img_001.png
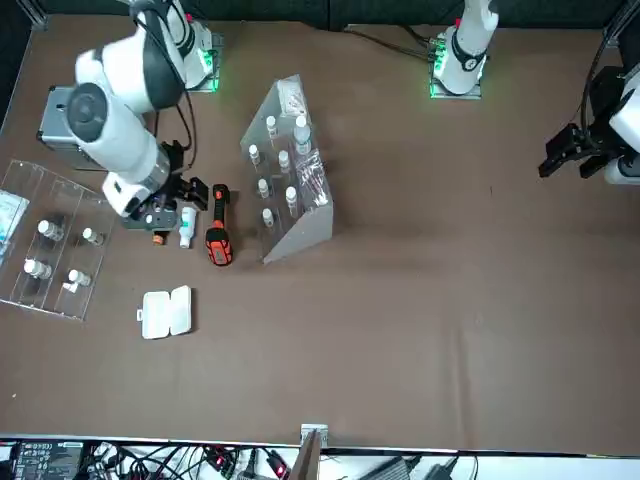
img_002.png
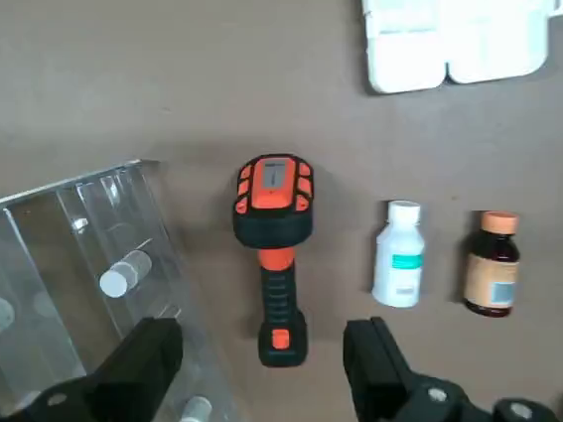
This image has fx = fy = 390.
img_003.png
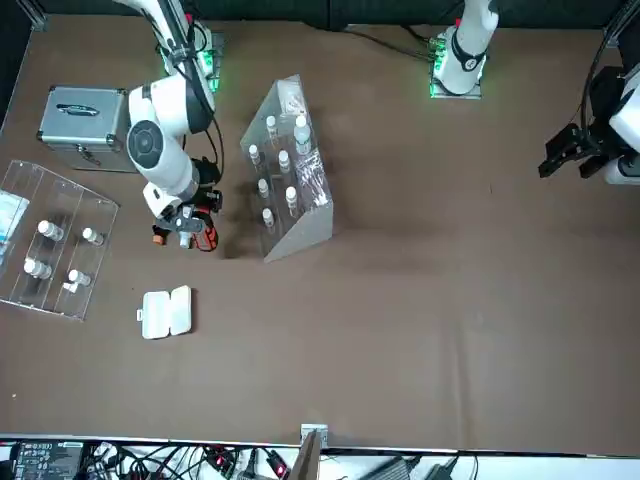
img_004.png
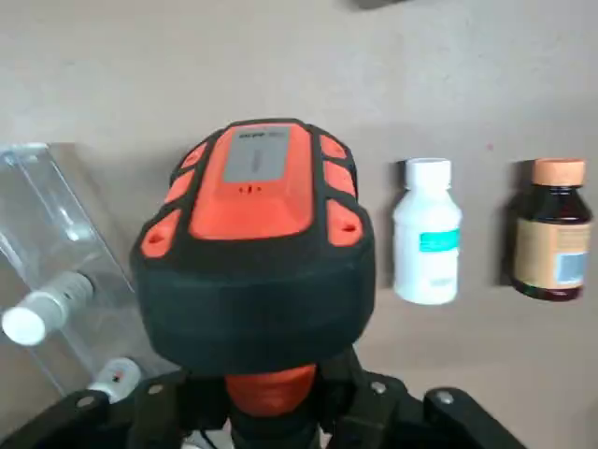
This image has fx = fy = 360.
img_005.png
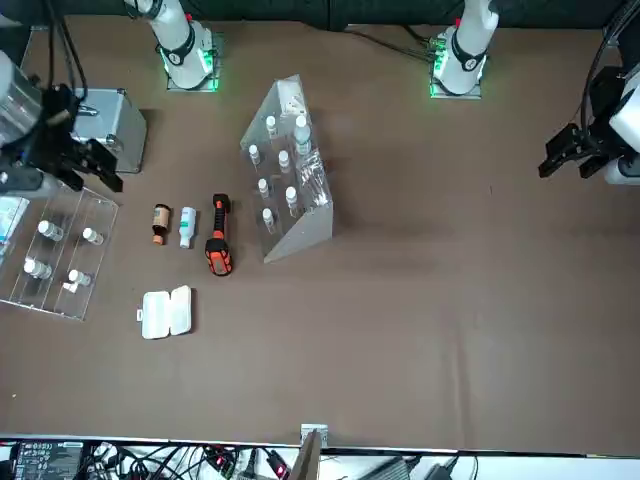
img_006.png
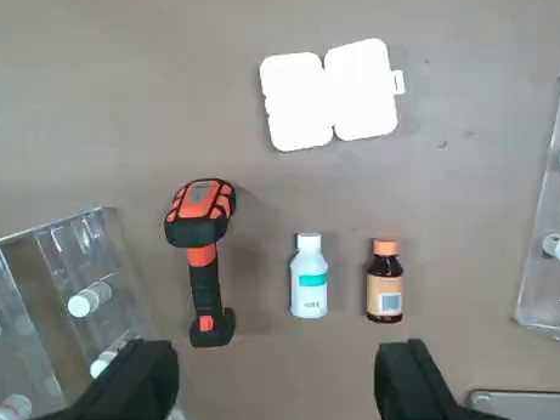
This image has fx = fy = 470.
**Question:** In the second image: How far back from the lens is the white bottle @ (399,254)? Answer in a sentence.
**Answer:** The z-distance from the camera to the white bottle @ (399,254) is 36.4 cm.

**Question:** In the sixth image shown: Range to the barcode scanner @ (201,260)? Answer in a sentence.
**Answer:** Relative to the camera, the barcode scanner @ (201,260) sits at a depth of 51.2 cm.

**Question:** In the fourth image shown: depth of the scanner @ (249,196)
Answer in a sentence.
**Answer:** The distance from the camera to the scanner @ (249,196) comes out to 9.2 cm.

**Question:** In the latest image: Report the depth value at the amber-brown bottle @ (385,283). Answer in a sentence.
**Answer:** Measured from the camera, the amber-brown bottle @ (385,283) is 55.1 cm away.

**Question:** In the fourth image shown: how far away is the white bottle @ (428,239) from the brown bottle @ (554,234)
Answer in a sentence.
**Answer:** Measured point to point, the brown bottle @ (554,234) and the white bottle @ (428,239) are 8.9 cm apart.

